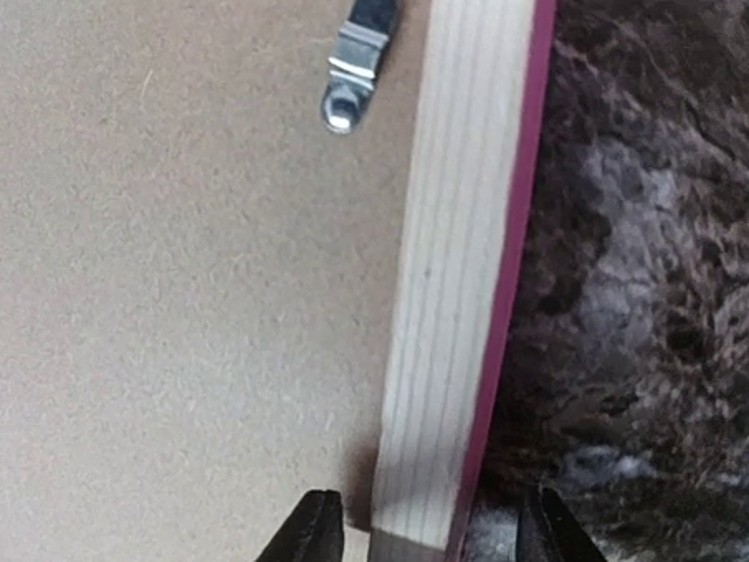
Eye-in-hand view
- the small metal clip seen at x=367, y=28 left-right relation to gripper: left
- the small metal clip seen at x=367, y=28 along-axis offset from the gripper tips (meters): 0.031
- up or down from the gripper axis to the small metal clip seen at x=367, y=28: up
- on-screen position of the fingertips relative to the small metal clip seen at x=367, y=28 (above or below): below
